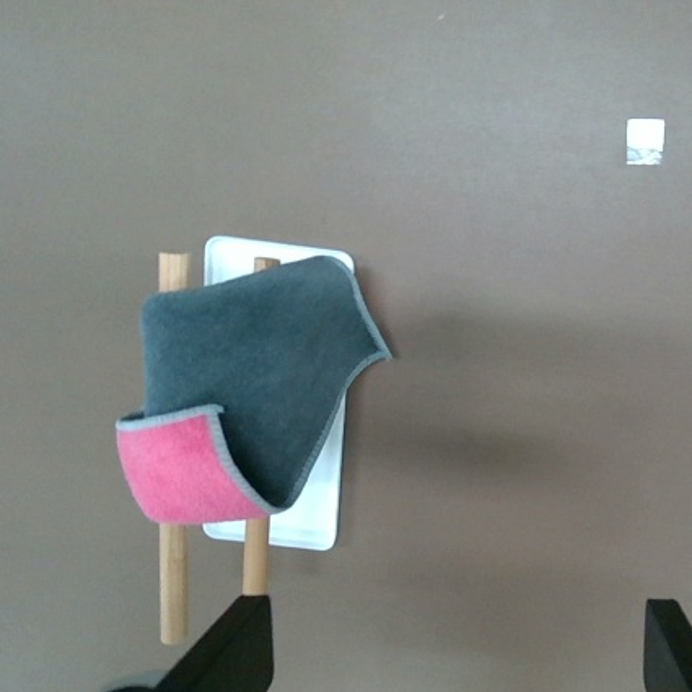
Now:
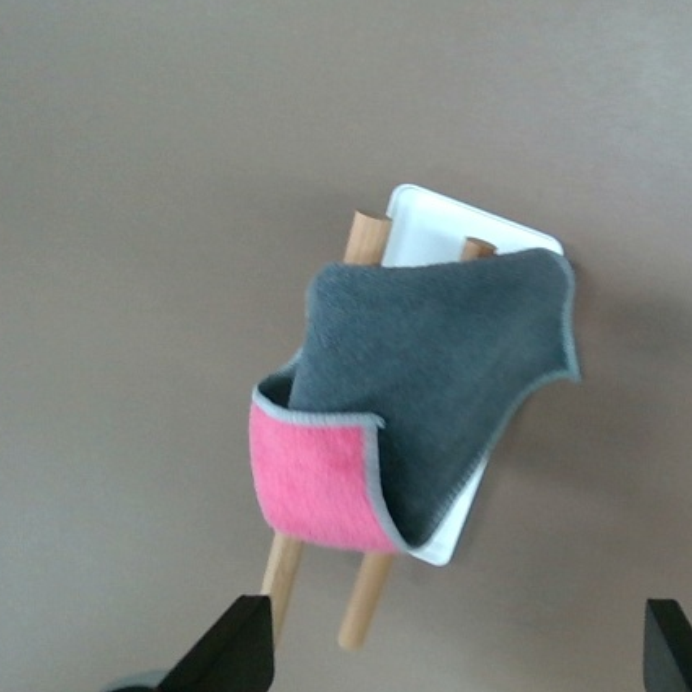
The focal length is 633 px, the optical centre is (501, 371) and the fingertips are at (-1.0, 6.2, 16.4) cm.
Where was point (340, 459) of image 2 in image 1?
[193, 443]
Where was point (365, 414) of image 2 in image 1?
[206, 405]
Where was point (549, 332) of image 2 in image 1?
[351, 321]
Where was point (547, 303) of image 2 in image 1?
[337, 295]
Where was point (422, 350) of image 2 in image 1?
[240, 347]
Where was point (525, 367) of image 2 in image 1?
[339, 353]
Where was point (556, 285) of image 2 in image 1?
[339, 280]
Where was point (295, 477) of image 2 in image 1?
[161, 469]
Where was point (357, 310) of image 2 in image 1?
[177, 324]
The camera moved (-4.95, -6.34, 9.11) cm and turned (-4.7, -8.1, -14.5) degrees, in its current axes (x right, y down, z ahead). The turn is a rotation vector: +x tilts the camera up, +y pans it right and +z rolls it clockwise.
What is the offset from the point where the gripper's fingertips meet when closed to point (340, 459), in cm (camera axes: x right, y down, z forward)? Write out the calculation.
In image 1: (193, 443)
Lens distortion: small
With the camera's turn undone = (193, 443) rotated by (4.7, 8.1, 14.5) degrees = (295, 325)
Parallax in y = 325 - 459 = -134 px
Pixels from centre = 325 - 371 = -46 px
Depth = (focal length * move down - pixels from centre * move ahead) / parallax = (633 * (-6.34) - (-46) * 9.11) / (-134) = (-4013.22 - (-419.06)) / (-134) = -3594.16 / (-134) = 26.8 cm
Right of the camera = (x - centre x) * depth / focal length = (340 - 501) * 26.8 / 633 = -6.8 cm
Down from the camera = (y - centre y) * depth / focal length = (459 - 371) * 26.8 / 633 = 3.7 cm
Offset = (right, down, depth) - fingertips = (-6.8, 3.7, 26.8) - (-1.0, 6.2, 16.4) = (-5.8, -2.5, 10.4) cm
Would closing now pinch that exact spot? no
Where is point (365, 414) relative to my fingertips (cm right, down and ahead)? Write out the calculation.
In image 1: (206, 405)
Lens distortion: small
With the camera's turn undone = (206, 405) rotated by (4.7, 8.1, 14.5) degrees = (314, 293)
Parallax in y = 293 - 414 = -121 px
Pixels from centre = 293 - 371 = -78 px
Depth = (focal length * move down - pixels from centre * move ahead) / parallax = (633 * (-6.34) - (-78) * 9.11) / (-121) = (-4013.22 - (-710.58)) / (-121) = -3302.64 / (-121) = 27.3 cm
Right of the camera = (x - centre x) * depth / focal length = (365 - 501) * 27.3 / 633 = -5.9 cm
Down from the camera = (y - centre y) * depth / focal length = (414 - 371) * 27.3 / 633 = 1.9 cm
Offset = (right, down, depth) - fingertips = (-5.9, 1.9, 27.3) - (-1.0, 6.2, 16.4) = (-4.9, -4.3, 10.9) cm
Would closing now pinch that exact spot? no
